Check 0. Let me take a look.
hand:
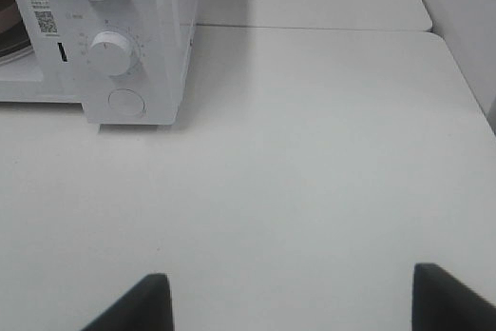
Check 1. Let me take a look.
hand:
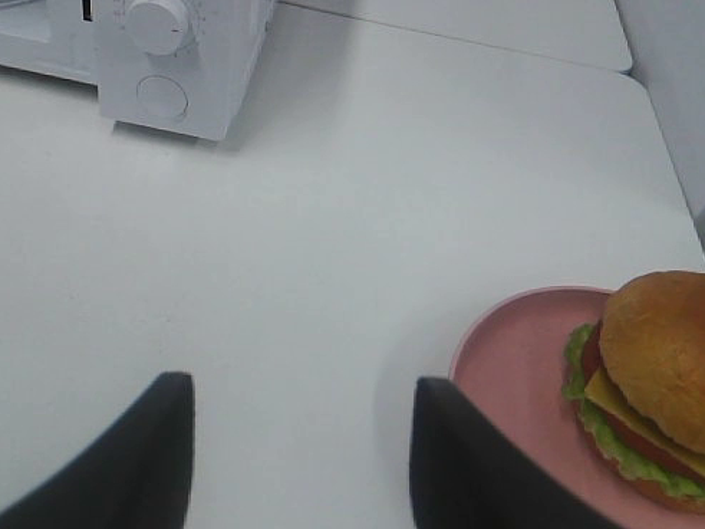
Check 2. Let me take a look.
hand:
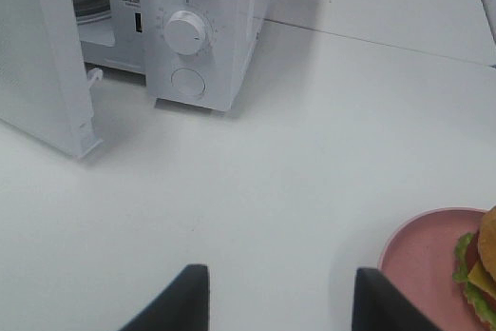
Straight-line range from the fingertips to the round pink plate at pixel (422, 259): 33.3 centimeters.
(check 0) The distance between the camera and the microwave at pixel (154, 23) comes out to 42.6 centimeters.
